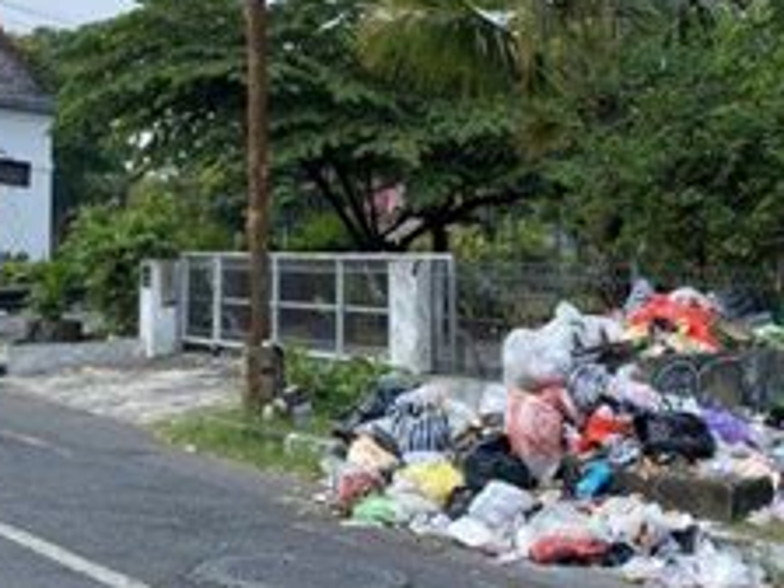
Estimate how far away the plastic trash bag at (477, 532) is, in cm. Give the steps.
Opposite edges: (449, 522), (508, 549)
True size ~ 38.5 cm
Size in pixels = sqrt((508 - 449)**2 + (549 - 522)**2) = 65 px
Focal length ~ 1530 px
Distance = focal length * true size / size in pixels = 1530 * 38.5 / 65 = 906.2 cm
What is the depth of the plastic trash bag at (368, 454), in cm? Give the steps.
Opposite edges: (348, 445), (398, 464)
True size ~ 37.5 cm
Size in pixels = sqrt((398 - 348)**2 + (464 - 445)**2) = 53 px
Distance = focal length * true size / size in pixels = 1530 * 37.5 / 53 = 1082.5 cm
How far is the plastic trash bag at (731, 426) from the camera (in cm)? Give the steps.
Opposite edges: (701, 412), (754, 443)
True size ~ 42.1 cm
Size in pixels = sqrt((754 - 701)**2 + (443 - 412)**2) = 61 px
Distance = focal length * true size / size in pixels = 1530 * 42.1 / 61 = 1056.0 cm
